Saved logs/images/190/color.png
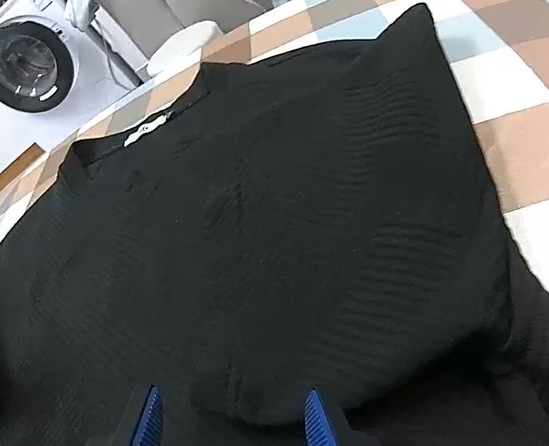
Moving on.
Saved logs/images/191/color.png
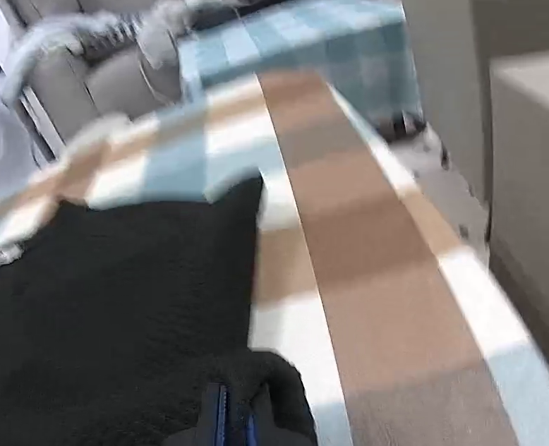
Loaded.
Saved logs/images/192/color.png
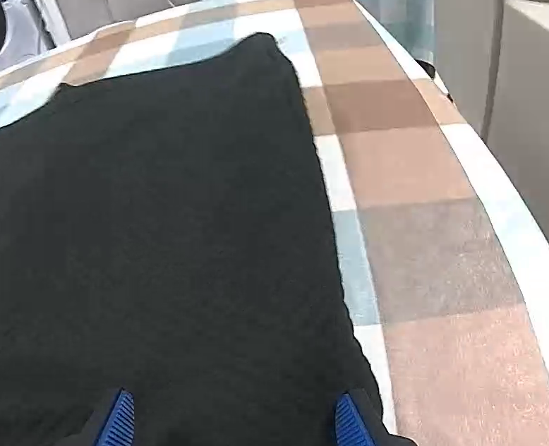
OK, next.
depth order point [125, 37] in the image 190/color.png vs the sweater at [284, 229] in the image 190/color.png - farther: point [125, 37] in the image 190/color.png
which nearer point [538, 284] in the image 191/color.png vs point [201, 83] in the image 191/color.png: point [538, 284] in the image 191/color.png
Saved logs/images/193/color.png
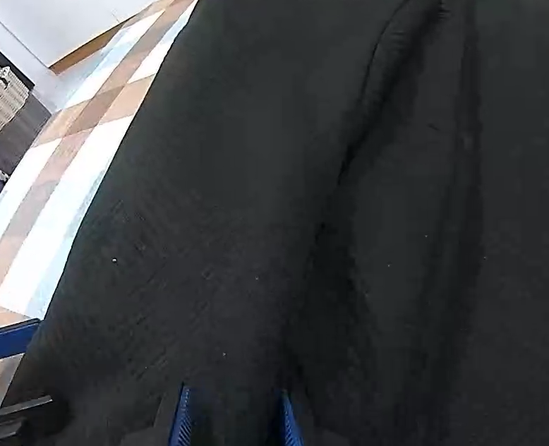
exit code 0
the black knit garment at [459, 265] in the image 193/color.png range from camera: 14.4 centimeters
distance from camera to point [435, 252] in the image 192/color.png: 19.9 centimeters
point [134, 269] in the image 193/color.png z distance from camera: 19.3 centimeters
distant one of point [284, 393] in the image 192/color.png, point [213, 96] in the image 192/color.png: point [213, 96] in the image 192/color.png
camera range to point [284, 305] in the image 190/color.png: 21.8 centimeters
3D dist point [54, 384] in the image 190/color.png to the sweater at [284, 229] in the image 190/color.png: 20.4 centimeters
